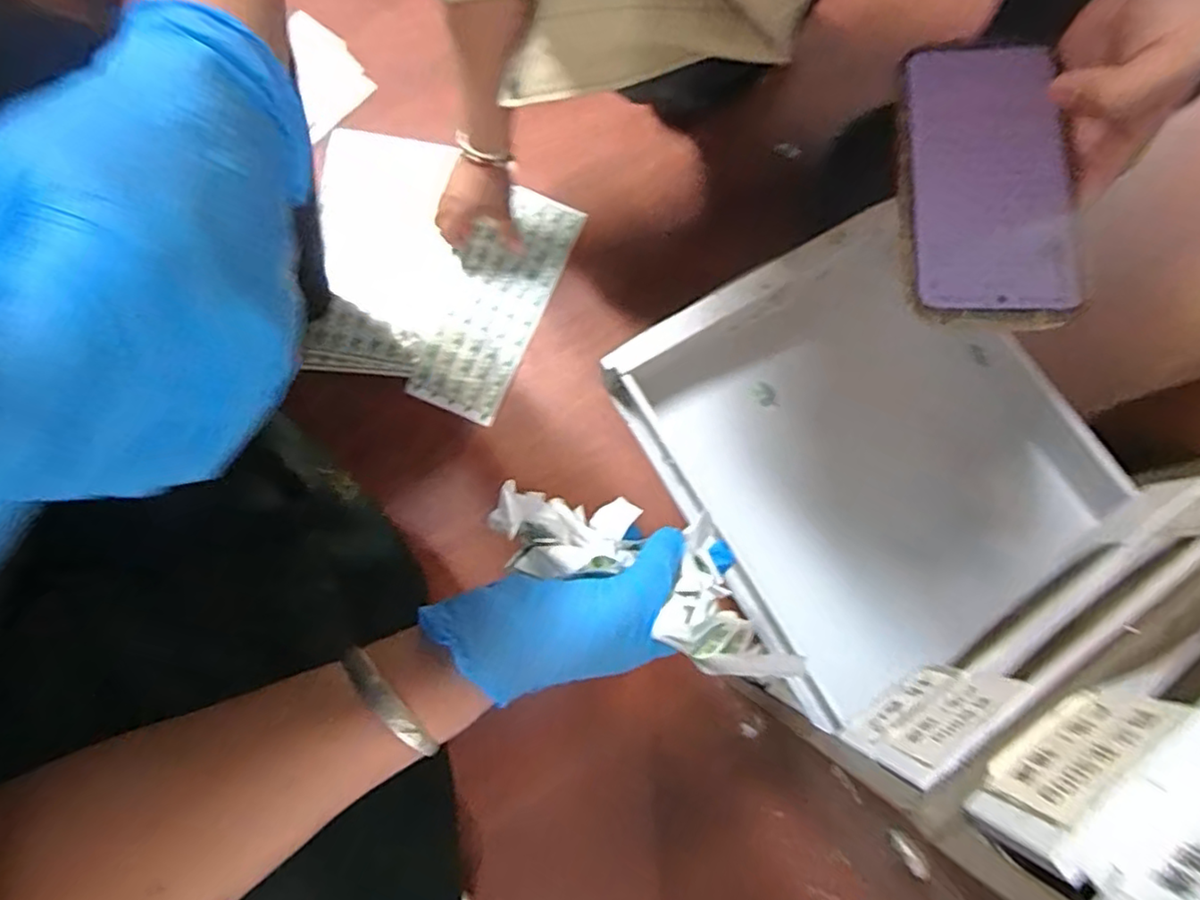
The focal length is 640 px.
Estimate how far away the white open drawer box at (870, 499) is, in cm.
49.3
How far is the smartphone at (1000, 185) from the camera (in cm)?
31.6
